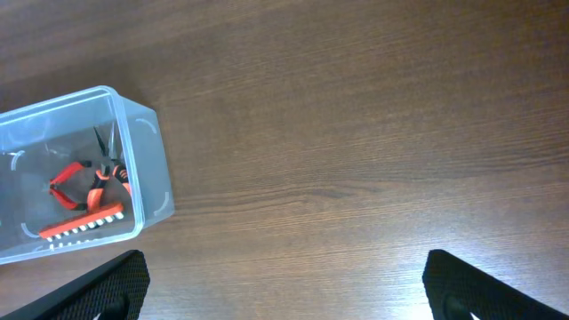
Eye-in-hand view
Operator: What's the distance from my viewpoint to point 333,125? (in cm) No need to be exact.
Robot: 39 cm.
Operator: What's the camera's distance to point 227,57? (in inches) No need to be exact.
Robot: 17 in.
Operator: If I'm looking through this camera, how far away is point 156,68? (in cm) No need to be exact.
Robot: 44 cm.
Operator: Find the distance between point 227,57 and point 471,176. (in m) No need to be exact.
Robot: 0.37 m.
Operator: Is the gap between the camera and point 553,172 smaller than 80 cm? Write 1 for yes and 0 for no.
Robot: 1
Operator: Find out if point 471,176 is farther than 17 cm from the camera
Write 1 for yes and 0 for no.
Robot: 1
